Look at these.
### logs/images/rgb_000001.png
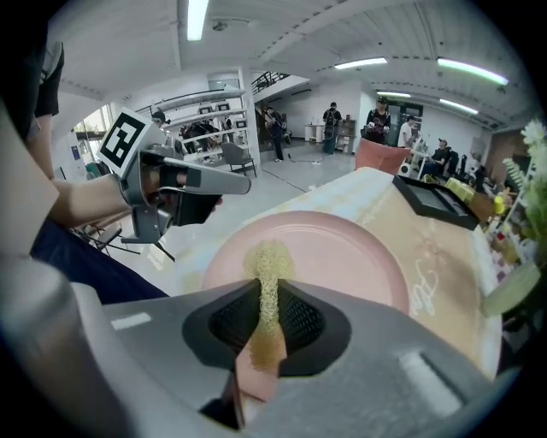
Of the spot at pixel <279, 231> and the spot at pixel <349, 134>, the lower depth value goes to the spot at pixel <279, 231>.
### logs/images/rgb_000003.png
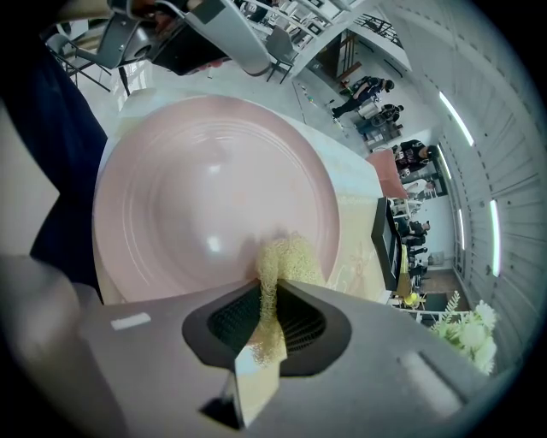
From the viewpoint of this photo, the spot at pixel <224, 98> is 0.11 metres away.
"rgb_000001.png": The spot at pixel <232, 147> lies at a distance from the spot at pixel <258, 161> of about 1.45 metres.
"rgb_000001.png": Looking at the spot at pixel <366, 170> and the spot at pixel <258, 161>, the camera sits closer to the spot at pixel <366, 170>.
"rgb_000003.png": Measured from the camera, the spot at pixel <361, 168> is 0.37 metres away.
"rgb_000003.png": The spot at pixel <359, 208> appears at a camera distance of 0.29 metres.
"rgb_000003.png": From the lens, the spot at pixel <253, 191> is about 0.15 metres away.
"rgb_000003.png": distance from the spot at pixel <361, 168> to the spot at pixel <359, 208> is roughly 0.18 metres
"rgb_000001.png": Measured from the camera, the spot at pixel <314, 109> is 4.08 metres away.
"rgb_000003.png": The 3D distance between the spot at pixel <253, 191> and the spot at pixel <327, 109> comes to 3.59 metres.
